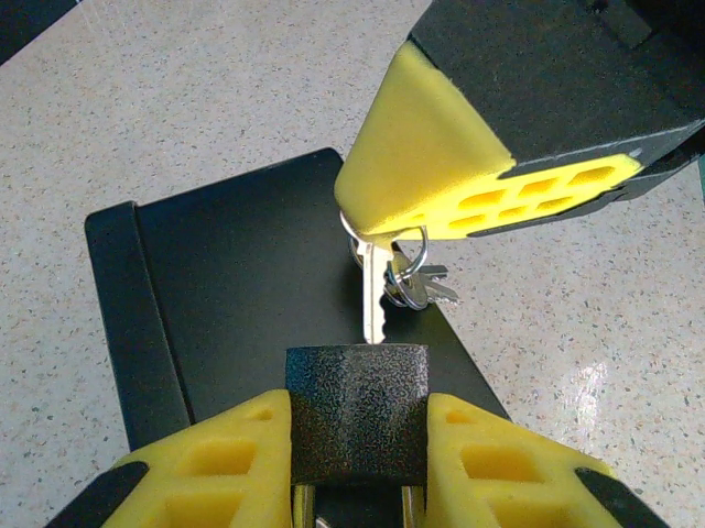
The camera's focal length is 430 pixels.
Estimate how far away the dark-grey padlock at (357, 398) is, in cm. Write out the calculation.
Physical size: about 2.6 cm
Edges: (357, 345), (357, 483)
Size in the image = 483 - 345 = 138 px
Depth = focal length * physical size / size in the image = 430 * 2.6 / 138 = 8.1 cm
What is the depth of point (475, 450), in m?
0.07
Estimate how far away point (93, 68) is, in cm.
45.0
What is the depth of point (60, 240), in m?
0.34
